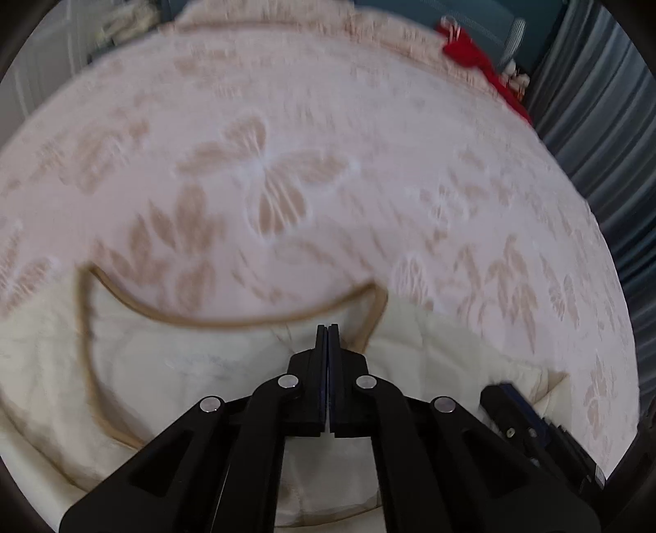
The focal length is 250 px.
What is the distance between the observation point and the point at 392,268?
0.559 feet

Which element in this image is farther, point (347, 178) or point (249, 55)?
point (249, 55)

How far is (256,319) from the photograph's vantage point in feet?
0.439

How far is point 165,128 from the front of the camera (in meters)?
0.192

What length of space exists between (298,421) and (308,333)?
7.4 cm

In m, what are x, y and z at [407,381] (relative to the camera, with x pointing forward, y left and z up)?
(0.129, -0.046, -0.066)

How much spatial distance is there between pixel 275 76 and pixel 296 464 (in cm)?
43.7

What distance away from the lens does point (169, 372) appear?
10.7 cm

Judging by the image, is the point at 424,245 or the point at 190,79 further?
the point at 190,79

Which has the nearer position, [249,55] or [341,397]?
[341,397]

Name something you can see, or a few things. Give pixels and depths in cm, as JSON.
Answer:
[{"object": "cream garment", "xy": [184, 369], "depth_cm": 11.0}]

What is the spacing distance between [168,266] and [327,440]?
0.136 meters

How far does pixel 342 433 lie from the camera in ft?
0.209

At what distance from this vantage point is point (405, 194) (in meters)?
0.213

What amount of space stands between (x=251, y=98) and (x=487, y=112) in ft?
2.316

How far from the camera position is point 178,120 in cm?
20.2

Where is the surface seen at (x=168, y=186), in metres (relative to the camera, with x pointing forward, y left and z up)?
(0.161, 0.124, 0.062)

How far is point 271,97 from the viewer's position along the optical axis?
0.253 m
